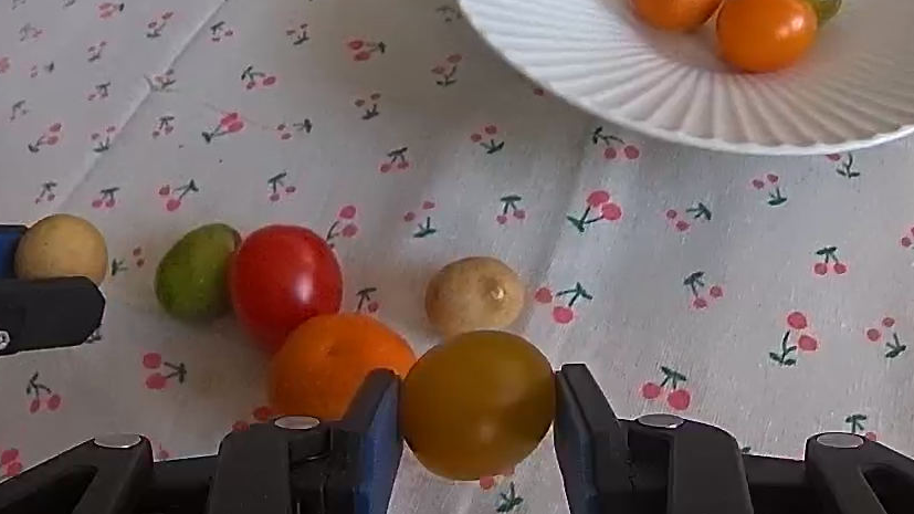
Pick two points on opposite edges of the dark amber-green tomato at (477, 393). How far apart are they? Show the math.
Real span ≈ 2.5 cm
Edges: (477, 331), (477, 478)
Span in pixels = 478 - 331 = 147 px
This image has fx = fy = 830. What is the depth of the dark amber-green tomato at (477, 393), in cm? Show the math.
Depth = focal length * real span / span in pixels = 830 * 2.5 / 147 = 14.1 cm
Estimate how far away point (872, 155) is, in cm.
27.7
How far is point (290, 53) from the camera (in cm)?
35.2
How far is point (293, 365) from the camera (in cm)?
21.2
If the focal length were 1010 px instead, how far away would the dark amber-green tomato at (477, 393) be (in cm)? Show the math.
Depth = focal length * real span / span in pixels = 1010 * 2.5 / 147 = 17.2 cm
